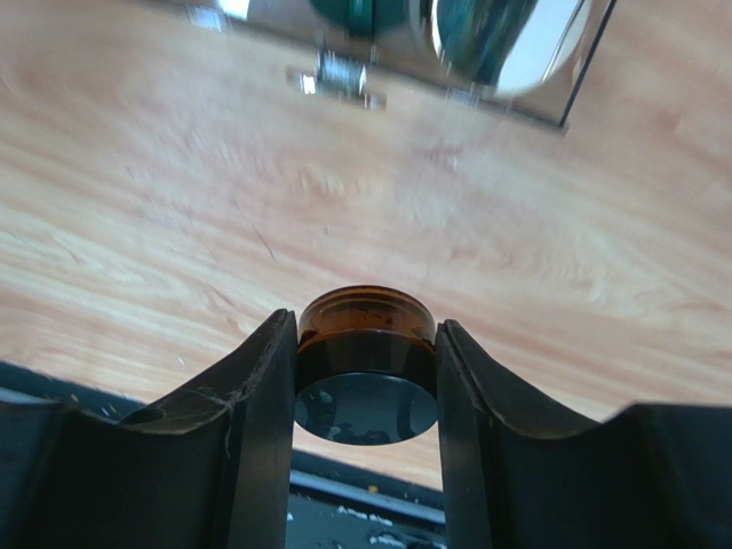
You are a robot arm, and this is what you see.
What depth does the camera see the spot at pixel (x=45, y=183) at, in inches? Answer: 9.5
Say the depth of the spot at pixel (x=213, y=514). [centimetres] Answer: 6.8
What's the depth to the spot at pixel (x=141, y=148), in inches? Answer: 9.2
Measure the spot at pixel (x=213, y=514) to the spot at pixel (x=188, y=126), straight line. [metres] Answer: 0.201
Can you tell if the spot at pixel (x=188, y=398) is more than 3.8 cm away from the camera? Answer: yep
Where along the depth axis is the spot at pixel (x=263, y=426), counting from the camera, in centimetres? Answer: 9.6
